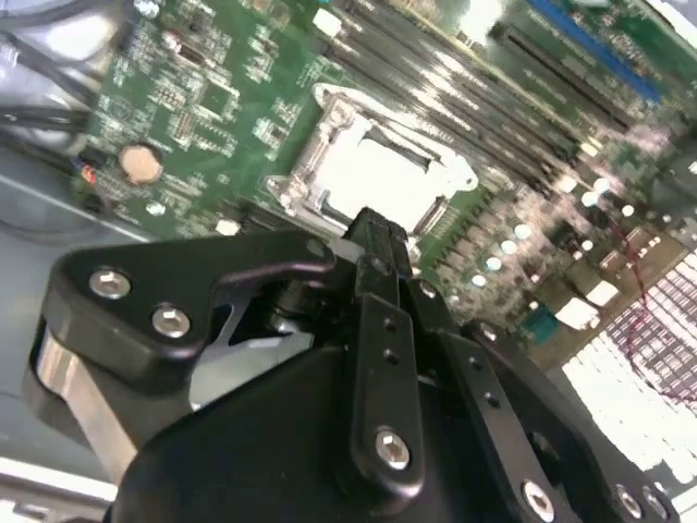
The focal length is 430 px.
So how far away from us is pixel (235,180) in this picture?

9.6 in

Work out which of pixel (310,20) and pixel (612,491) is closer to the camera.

pixel (612,491)

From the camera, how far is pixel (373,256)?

5.0 in

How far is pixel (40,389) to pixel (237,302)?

1.5 in

